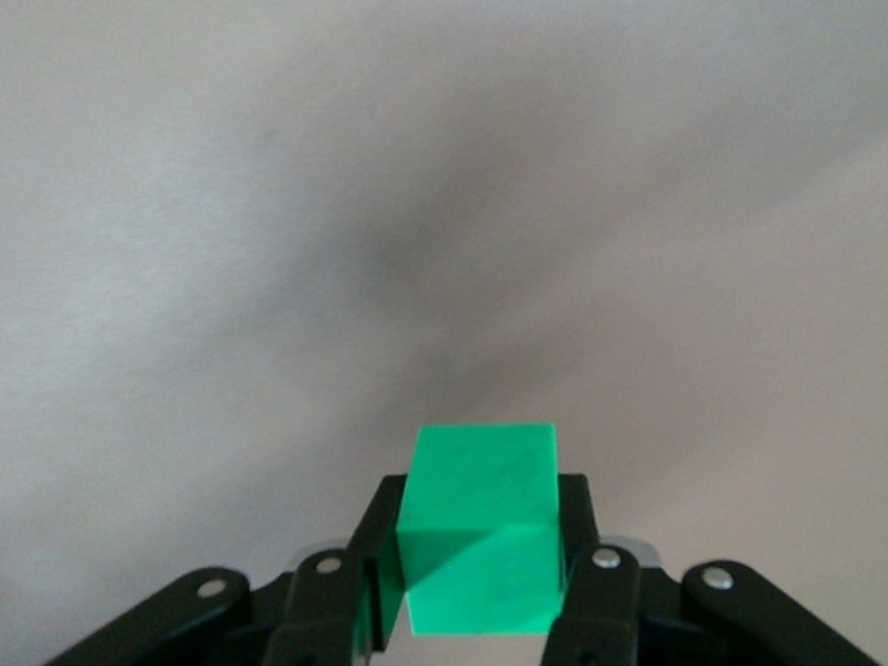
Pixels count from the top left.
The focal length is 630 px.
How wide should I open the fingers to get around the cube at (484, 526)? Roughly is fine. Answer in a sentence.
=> The cube at (484, 526) is roughly 3 cm across.
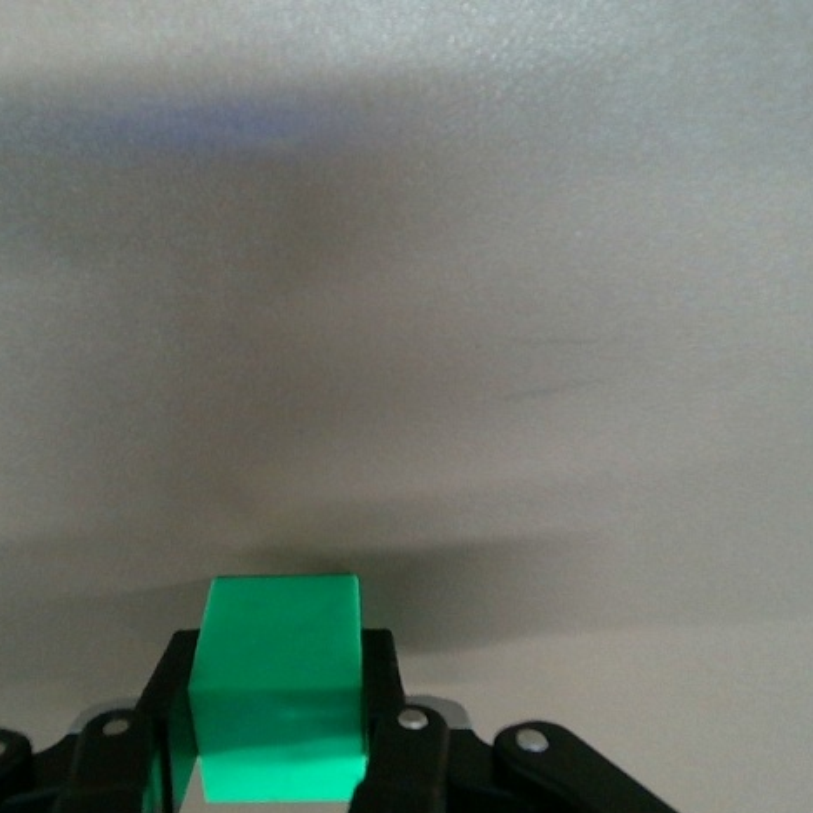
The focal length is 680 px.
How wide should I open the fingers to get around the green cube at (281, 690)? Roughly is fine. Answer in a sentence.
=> The green cube at (281, 690) is roughly 3 cm across.
